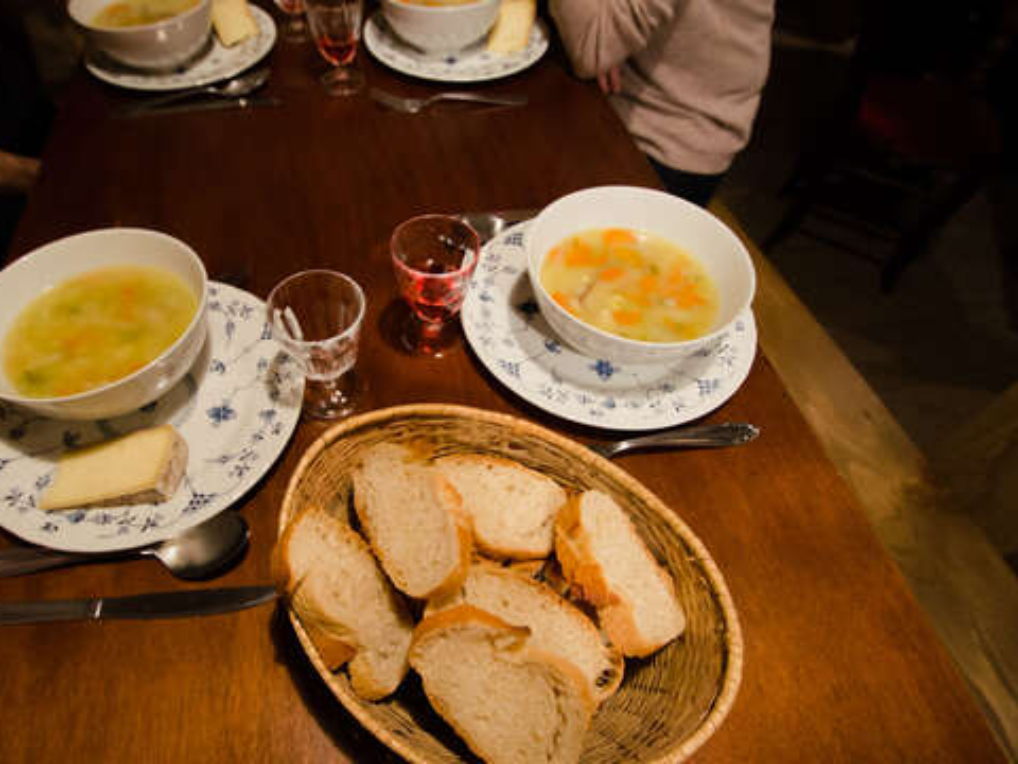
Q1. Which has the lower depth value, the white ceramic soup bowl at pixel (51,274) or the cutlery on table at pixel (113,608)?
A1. cutlery on table

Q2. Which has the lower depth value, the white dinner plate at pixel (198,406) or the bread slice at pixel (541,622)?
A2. bread slice

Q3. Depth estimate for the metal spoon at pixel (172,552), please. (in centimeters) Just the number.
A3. 47.7

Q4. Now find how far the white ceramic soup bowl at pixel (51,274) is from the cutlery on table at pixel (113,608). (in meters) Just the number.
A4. 0.269

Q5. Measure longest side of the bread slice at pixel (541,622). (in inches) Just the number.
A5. 4.3

